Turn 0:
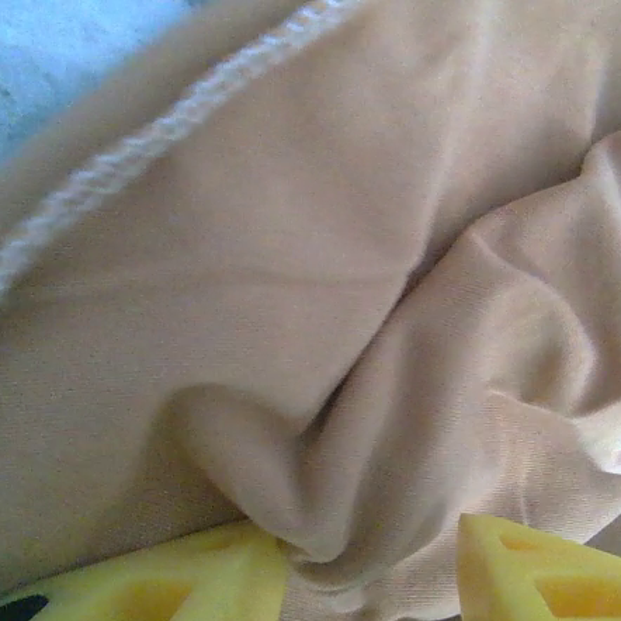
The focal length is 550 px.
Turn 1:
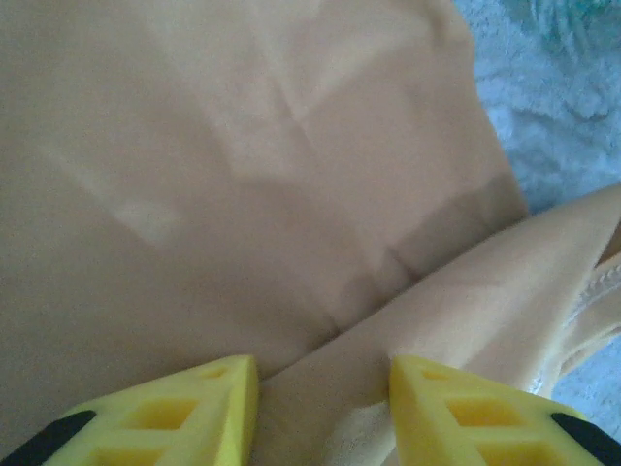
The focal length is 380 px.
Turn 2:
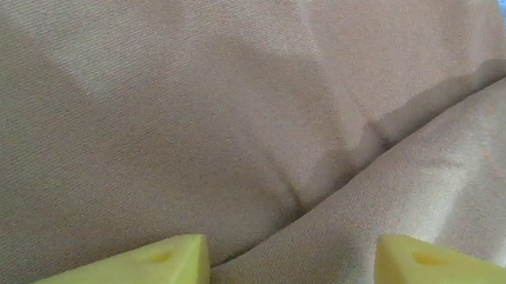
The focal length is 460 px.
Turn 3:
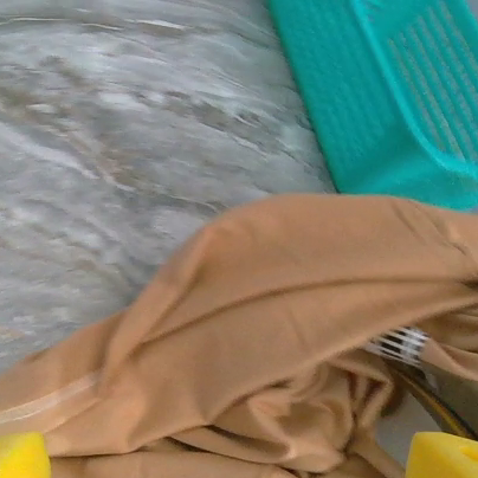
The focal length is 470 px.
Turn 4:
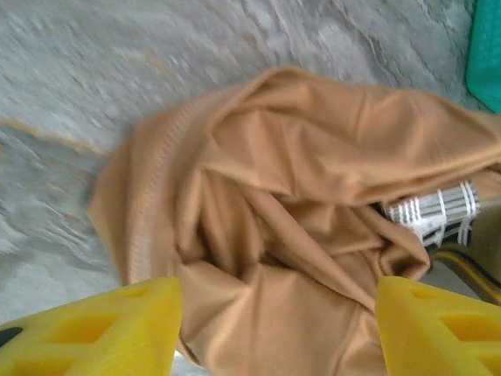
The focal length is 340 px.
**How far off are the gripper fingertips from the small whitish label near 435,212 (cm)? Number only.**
13.2

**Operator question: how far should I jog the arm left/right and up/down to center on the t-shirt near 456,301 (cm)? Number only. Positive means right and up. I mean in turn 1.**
3.8, 0.9

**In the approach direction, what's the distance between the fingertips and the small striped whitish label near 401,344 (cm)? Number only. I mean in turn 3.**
11.0

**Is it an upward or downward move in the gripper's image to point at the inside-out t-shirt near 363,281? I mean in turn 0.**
up

